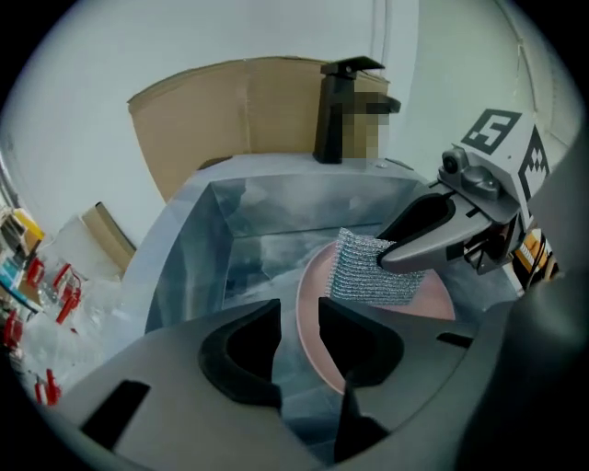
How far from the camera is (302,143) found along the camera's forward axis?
270 mm

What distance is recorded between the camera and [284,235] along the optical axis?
11.02 inches

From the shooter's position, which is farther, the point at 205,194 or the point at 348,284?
the point at 205,194

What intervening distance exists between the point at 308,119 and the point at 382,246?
0.280 metres

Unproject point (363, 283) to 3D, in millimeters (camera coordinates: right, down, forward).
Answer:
(71, 53, 132)

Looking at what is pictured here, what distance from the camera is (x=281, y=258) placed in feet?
0.781

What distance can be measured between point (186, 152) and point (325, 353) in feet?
1.439

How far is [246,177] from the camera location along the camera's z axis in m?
0.183

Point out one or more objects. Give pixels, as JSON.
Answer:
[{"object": "mesh scrubber", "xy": [368, 269]}]

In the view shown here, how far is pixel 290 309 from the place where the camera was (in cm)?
17.7

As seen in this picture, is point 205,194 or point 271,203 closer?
point 205,194

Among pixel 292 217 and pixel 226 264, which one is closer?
pixel 226 264

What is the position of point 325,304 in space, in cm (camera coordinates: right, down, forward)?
(1.9, 4.7, 8.4)

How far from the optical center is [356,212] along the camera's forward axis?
27.3 cm

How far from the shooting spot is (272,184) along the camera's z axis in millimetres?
199

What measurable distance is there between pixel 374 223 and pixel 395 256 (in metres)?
0.238

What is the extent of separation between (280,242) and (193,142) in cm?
28.7

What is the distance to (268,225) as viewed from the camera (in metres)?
0.258
